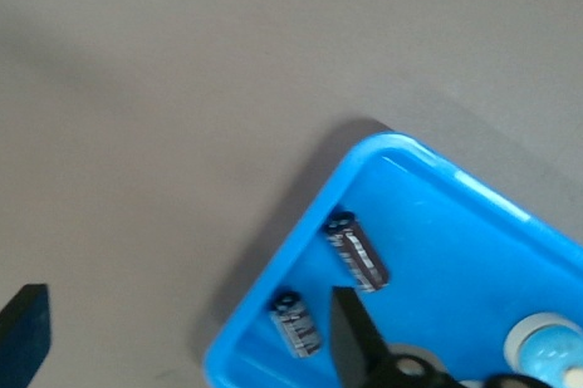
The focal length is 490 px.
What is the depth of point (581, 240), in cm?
41.0
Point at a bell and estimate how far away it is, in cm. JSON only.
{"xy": [555, 350], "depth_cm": 39.0}
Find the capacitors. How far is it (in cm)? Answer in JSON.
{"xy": [297, 320], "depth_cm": 38.8}
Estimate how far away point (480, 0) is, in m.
0.368
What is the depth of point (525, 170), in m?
0.397
